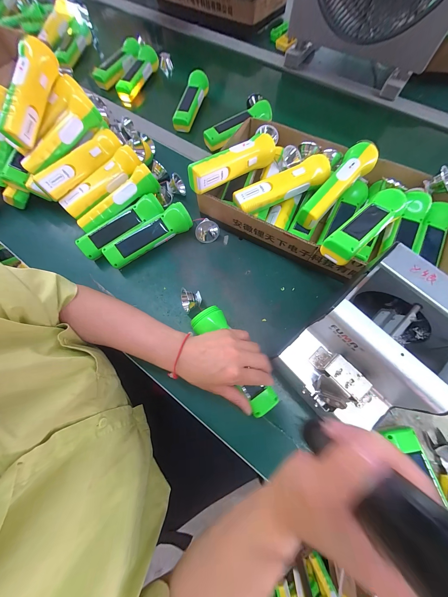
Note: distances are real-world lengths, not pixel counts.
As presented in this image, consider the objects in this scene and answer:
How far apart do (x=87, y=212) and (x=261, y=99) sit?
475 mm

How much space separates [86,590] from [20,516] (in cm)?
7.4

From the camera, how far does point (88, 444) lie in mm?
216

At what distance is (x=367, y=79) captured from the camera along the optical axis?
2.089 ft

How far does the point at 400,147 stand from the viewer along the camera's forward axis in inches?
27.22

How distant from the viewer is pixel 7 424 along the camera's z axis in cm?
16.4

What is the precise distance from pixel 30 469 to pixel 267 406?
0.24 meters

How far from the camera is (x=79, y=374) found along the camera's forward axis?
0.24m

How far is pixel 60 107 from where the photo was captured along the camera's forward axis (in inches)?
15.14

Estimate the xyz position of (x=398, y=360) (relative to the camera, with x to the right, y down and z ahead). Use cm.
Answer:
(16.0, 5.7, 19.5)

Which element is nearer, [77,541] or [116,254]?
[77,541]

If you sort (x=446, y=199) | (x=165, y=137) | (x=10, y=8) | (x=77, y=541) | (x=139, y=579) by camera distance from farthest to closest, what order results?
(x=10, y=8) → (x=165, y=137) → (x=446, y=199) → (x=139, y=579) → (x=77, y=541)

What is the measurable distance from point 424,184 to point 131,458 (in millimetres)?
586

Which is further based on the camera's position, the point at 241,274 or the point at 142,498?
the point at 241,274

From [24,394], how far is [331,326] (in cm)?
30.1

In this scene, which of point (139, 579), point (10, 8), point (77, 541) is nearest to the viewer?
point (77, 541)

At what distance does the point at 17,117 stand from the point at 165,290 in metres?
0.36

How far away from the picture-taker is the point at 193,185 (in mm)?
345

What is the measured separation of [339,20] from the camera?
55.1 cm

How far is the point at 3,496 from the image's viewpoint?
14.0 centimetres

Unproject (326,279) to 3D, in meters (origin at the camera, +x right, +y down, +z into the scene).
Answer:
(0.175, -0.033, 0.362)

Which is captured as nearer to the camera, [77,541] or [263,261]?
[77,541]

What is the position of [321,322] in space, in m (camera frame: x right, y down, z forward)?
(0.110, 0.027, 0.241)
